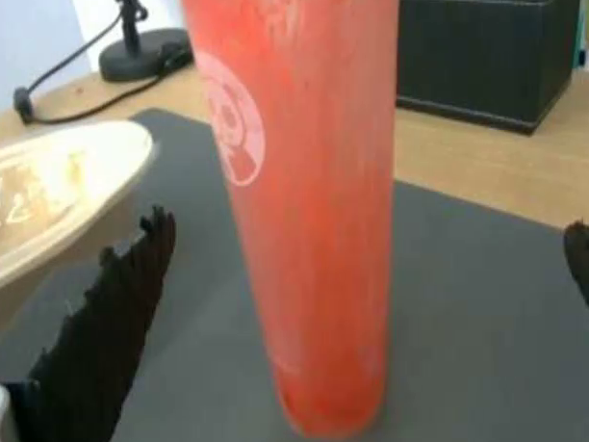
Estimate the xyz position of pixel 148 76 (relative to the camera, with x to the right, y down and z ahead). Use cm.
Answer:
(-20.7, -15.5, 68.8)

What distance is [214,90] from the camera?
0.15 m

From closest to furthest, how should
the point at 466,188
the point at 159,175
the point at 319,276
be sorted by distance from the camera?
the point at 319,276, the point at 466,188, the point at 159,175

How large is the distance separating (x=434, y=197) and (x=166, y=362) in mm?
209

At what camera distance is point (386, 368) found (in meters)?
0.24

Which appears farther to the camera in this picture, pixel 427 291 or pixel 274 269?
pixel 427 291

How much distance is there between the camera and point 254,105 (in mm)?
146

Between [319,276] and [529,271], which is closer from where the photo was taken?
[319,276]

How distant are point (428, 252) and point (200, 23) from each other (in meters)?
0.21

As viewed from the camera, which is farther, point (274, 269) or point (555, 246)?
point (555, 246)

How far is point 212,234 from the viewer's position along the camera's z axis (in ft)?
1.19

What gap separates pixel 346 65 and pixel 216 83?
0.04m

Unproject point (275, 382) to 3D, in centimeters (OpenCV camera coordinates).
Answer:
(-0.9, 5.8, 22.6)

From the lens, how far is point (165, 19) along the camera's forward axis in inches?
35.63

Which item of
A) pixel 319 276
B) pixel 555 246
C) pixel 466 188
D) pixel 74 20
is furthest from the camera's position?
pixel 74 20

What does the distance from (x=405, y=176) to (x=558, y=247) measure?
0.13 m

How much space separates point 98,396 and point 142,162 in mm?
224

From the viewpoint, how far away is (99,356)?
0.09 metres

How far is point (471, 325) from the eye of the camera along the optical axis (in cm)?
25.2

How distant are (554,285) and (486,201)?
88 mm

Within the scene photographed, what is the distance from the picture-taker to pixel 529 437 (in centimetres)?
19.9

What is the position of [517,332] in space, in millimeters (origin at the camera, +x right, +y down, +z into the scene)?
(120, 45, 243)

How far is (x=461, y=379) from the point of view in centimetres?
22.9
